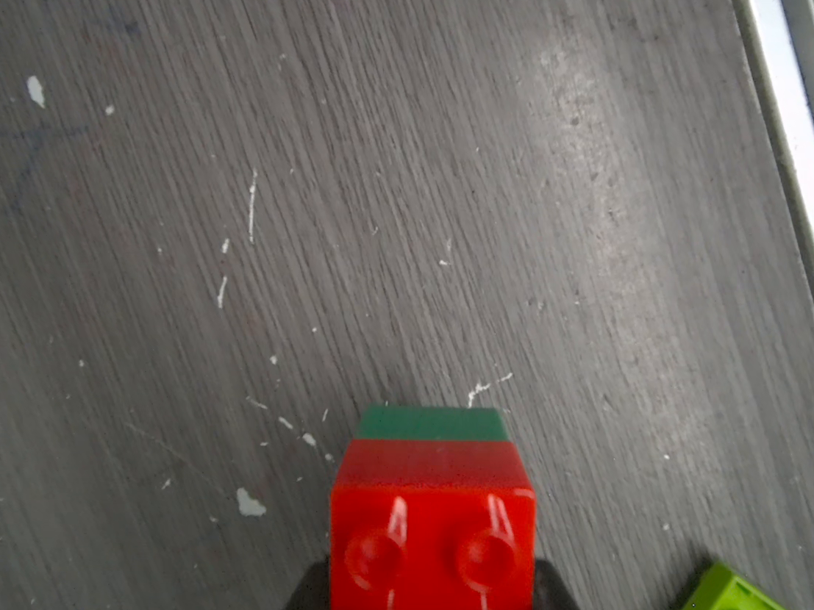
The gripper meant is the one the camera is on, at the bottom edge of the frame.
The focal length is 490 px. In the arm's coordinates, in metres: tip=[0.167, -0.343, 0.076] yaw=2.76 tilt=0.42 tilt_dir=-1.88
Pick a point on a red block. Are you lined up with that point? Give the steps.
Red block: at (434, 503)
Spot straight below the gripper: (420, 592)
Offset right in the picture: about 0.003 m
Offset up in the picture: about 0.026 m
Picture right, in the arm's axes = (cos(yaw), sin(yaw)) = (cos(2.76), sin(2.76)) = (-0.928, 0.372)
Picture up, in the arm's axes = (-sin(yaw), cos(yaw)) = (-0.372, -0.928)
Move = offset right * picture right + offset up * picture up = 0.003 * (-0.928, 0.372) + 0.026 * (-0.372, -0.928) = (-0.012, -0.023) m
New position = tip + move = (0.167, -0.343) + (-0.012, -0.023) = (0.155, -0.366) m
Distance to move = sqrt((-0.012)^2 + (-0.023)^2) = 0.026 m
Lined up (within 0.02 m)? 0.026 >= 0.02, so no
